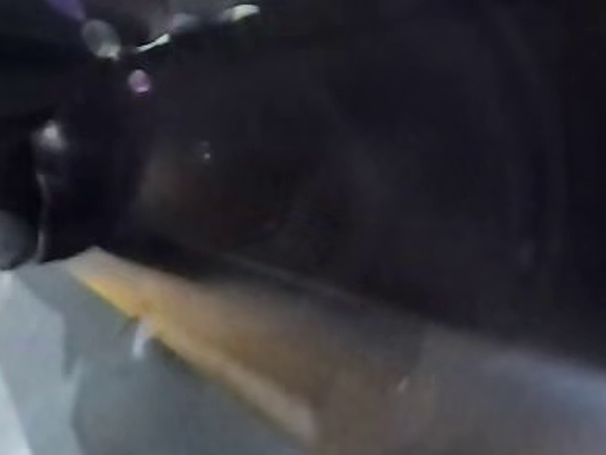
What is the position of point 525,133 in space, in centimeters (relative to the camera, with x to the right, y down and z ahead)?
(4.6, -2.0, 10.7)

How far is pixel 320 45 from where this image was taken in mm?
105

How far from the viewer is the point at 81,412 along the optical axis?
0.078 metres

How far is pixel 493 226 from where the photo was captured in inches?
4.25

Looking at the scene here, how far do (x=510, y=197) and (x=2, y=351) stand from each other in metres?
0.107

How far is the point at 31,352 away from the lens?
87 millimetres

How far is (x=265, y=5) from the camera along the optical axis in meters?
0.087

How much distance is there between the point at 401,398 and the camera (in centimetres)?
13.3

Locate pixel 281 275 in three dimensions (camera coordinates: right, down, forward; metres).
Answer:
(-0.004, 0.009, 0.089)

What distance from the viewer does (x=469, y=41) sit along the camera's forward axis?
0.109 meters

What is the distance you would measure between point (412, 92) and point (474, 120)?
1.4 centimetres

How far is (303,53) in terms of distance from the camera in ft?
0.341

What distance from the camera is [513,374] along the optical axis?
0.136 m

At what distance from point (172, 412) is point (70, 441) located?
17mm

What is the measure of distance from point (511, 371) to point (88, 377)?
108 millimetres

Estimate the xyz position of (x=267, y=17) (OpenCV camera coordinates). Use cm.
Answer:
(-0.7, -4.2, 9.2)

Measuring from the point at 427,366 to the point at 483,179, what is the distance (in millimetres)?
66

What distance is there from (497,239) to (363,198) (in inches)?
1.29
